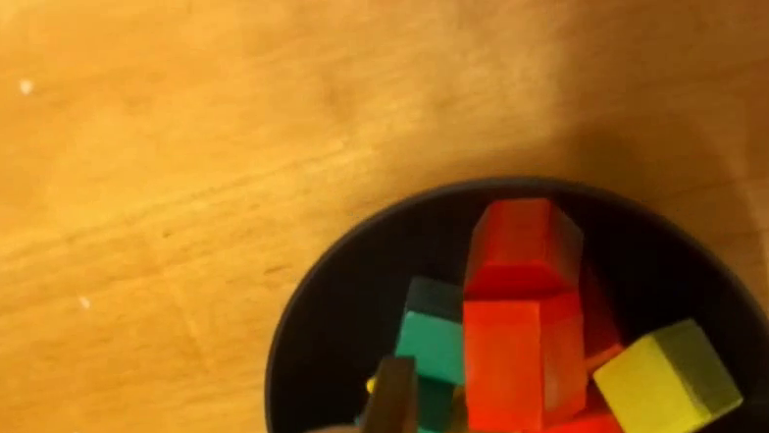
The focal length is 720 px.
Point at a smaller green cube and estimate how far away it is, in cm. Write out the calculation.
Pixel: (430, 336)
Endpoints: (426, 378), (448, 283)
Size in the image = √((448 − 426)² + (378 − 283)²) = 98 px
Actual size ≈ 3.6 cm
Distance from the camera = focal length × actual size ÷ size in the image = 720 × 3.6 ÷ 98 = 26.4 cm
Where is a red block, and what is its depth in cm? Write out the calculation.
Pixel: (521, 333)
Endpoints: (519, 300), (530, 430)
Size in the image = √((530 − 519)² + (430 − 300)²) = 130 px
Actual size ≈ 3.9 cm
Distance from the camera = focal length × actual size ÷ size in the image = 720 × 3.9 ÷ 130 = 21.6 cm
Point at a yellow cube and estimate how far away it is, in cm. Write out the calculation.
Pixel: (665, 382)
Endpoints: (615, 416), (717, 355)
Size in the image = √((717 − 615)² + (416 − 355)²) = 119 px
Actual size ≈ 4.0 cm
Distance from the camera = focal length × actual size ÷ size in the image = 720 × 4.0 ÷ 119 = 24.2 cm
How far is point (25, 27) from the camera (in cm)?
27.0
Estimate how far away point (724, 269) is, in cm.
19.7
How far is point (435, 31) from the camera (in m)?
0.247
